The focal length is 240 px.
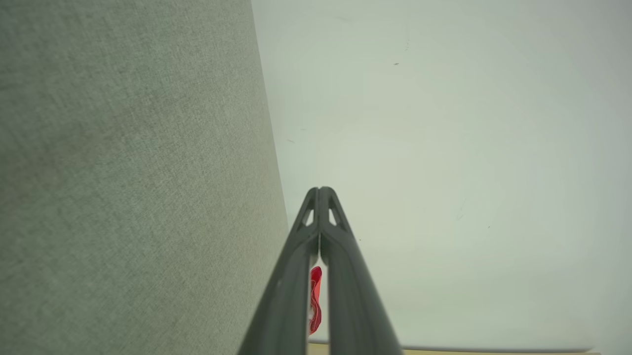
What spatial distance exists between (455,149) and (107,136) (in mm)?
579

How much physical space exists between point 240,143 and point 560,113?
2.004 ft

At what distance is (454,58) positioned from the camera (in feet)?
1.453

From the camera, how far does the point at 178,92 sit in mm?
189

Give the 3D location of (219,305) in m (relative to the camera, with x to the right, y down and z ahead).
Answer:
(-0.107, 0.129, 0.259)

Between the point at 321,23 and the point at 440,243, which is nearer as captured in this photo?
the point at 321,23

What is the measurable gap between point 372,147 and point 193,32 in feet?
1.360

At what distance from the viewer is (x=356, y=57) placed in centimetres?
48.1

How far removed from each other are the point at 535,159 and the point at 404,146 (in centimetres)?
28.6

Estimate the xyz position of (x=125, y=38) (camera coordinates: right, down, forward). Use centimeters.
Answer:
(-11.8, -9.2, 13.9)

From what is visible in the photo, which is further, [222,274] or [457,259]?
[457,259]

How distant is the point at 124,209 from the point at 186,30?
16.0cm

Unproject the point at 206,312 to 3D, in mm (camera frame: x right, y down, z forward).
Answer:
(-110, 124, 234)

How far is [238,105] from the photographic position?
31.3 centimetres

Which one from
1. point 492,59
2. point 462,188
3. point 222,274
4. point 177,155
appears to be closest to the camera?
point 177,155

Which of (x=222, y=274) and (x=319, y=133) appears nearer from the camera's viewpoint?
(x=222, y=274)

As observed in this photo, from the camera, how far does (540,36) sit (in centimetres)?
39.9

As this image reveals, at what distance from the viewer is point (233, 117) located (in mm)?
295

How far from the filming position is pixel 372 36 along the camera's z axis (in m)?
0.463

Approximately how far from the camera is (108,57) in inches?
5.13

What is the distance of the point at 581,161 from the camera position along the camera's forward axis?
0.490 m

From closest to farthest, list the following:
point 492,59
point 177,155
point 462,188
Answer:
point 177,155 < point 492,59 < point 462,188

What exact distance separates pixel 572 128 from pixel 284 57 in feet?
2.021
